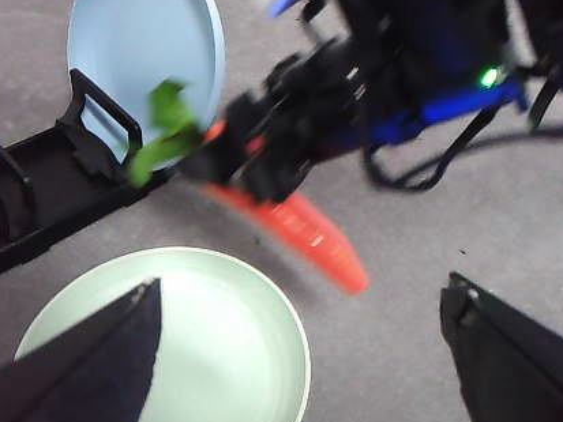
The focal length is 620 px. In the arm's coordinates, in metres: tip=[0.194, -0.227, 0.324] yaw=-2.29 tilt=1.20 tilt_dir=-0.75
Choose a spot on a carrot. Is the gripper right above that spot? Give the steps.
Carrot: pixel (303, 236)
Going straight down, the gripper lands: below the image
Offset right in the image ≈ 0.020 m
Offset up in the image ≈ 0.235 m
Image right, in the arm's axes = (cos(yaw), sin(yaw)) = (cos(-2.29), sin(-2.29)) = (-0.659, -0.752)
Image up, in the arm's axes = (-sin(yaw), cos(yaw)) = (0.752, -0.659)
Move = offset right * image right + offset up * image up = 0.020 * (-0.659, -0.752) + 0.235 * (0.752, -0.659) = (0.164, -0.170) m
Target = tip + move = (0.194, -0.227) + (0.164, -0.170) = (0.358, -0.397) m
Distance to move = sqrt(0.164^2 + (-0.170)^2) = 0.236 m
Lined up (within 0.02 m)? 0.236 >= 0.02, so no
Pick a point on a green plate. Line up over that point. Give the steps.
Green plate: pixel (199, 383)
Going straight down, the gripper lands: below the image
Offset right in the image ≈ -0.049 m
Offset up in the image ≈ 0.144 m
Image right, in the arm's axes = (cos(yaw), sin(yaw)) = (cos(-2.29), sin(-2.29)) = (-0.659, -0.752)
Image up, in the arm's axes = (-sin(yaw), cos(yaw)) = (0.752, -0.659)
Move = offset right * image right + offset up * image up = -0.049 * (-0.659, -0.752) + 0.144 * (0.752, -0.659) = (0.141, -0.058) m
Target = tip + move = (0.194, -0.227) + (0.141, -0.058) = (0.335, -0.285) m
Distance to move = sqrt(0.141^2 + (-0.058)^2) = 0.152 m
Lined up to begin with (within 0.02 m)? 0.152 >= 0.02, so no
